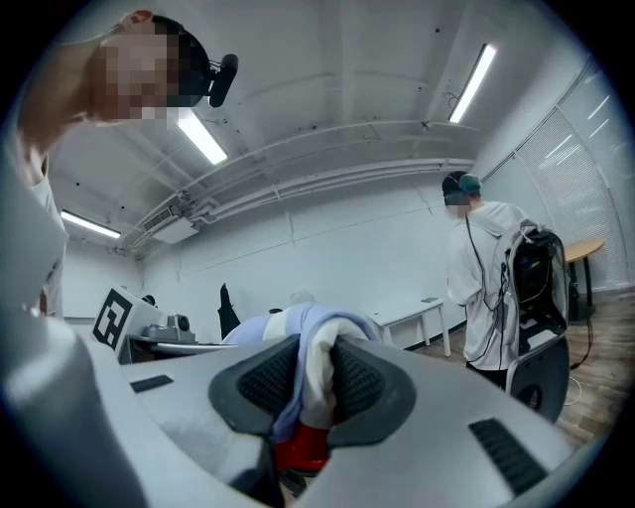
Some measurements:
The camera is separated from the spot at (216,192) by 1.93 m.
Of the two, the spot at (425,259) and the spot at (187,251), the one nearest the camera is the spot at (425,259).
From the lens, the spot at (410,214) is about 2.14 m away.
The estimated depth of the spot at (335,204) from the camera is 2.30 m.
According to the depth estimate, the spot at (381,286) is 1.96 m from the camera.
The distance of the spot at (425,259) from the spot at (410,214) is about 0.75 m.
